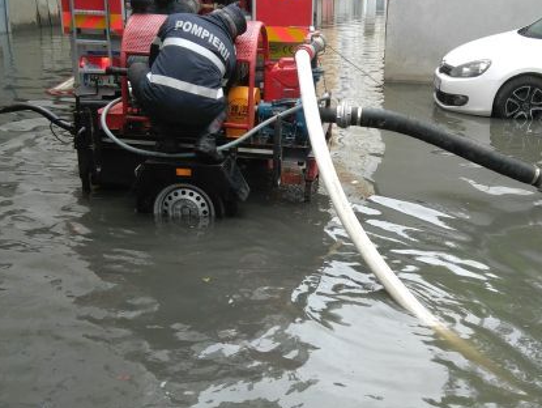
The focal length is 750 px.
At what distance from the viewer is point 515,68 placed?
9.18 meters

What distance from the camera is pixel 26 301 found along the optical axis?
435cm

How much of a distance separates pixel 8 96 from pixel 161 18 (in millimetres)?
6015

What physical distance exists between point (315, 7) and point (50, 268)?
15.9 feet

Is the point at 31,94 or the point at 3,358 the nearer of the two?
the point at 3,358

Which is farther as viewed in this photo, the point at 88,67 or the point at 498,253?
the point at 88,67

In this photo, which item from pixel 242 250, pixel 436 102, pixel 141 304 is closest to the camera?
pixel 141 304

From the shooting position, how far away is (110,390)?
3448 mm

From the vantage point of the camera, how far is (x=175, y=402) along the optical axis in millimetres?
3369

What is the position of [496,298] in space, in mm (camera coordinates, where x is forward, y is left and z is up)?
(4476, -1380, -578)

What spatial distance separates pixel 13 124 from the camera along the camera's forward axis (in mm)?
8910

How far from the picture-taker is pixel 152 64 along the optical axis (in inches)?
206

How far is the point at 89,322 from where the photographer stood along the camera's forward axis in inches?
161

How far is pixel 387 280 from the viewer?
173 inches

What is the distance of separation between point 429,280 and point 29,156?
14.7 ft

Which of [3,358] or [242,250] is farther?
[242,250]

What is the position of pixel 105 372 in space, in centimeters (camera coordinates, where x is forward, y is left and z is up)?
(360, 79, -80)

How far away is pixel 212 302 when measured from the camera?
436 centimetres

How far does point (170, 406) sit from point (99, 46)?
5963 mm

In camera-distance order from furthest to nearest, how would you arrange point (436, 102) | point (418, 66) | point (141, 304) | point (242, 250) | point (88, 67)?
point (418, 66) → point (436, 102) → point (88, 67) → point (242, 250) → point (141, 304)

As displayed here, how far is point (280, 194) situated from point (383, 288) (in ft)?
6.52

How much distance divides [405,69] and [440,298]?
8645 millimetres

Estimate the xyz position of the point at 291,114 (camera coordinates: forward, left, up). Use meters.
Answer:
(5.66, -0.16, 0.67)
